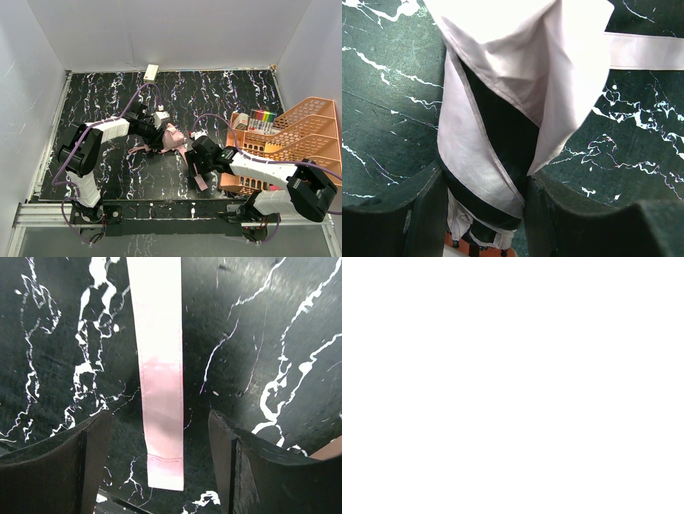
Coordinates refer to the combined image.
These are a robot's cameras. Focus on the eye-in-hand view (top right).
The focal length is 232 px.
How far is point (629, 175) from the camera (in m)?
0.21
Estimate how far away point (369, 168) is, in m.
0.14
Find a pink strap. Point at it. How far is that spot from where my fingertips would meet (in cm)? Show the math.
Where the fingertips would meet: at (485, 158), depth ~ 14.9 cm
Pink strap: at (656, 51), depth ~ 20.7 cm
Ahead = object depth - fingertip depth = 20.7 - 14.9 = 5.8 cm
Right of the fingertips ~ 15.5 cm
Down from the fingertips ~ -9.0 cm
Straight-line distance = sqrt(ahead**2 + right**2 + down**2) = sqrt(5.8**2 + 15.5**2 + (-9.0)**2) = 18.8 cm
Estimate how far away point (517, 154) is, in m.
0.11
